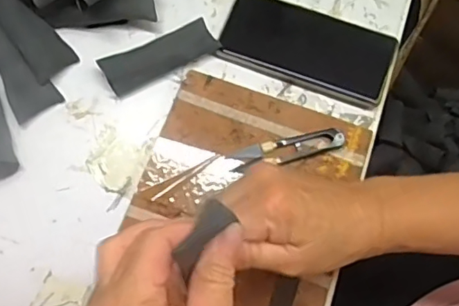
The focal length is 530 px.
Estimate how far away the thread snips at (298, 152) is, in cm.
45.6
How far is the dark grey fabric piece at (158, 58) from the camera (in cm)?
48.7
